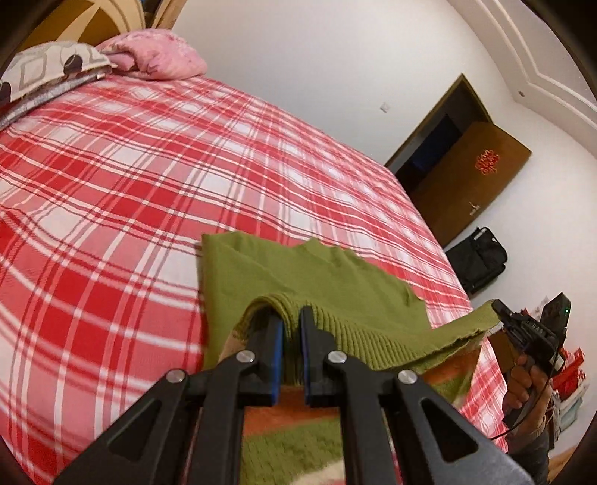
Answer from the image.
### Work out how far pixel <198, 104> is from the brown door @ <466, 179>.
roughly 279.8 centimeters

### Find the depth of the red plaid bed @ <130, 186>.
roughly 24.4 centimeters

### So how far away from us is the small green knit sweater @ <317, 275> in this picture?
roughly 32.8 centimeters

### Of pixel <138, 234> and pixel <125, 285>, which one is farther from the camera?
pixel <138, 234>

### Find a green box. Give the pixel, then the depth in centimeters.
not found

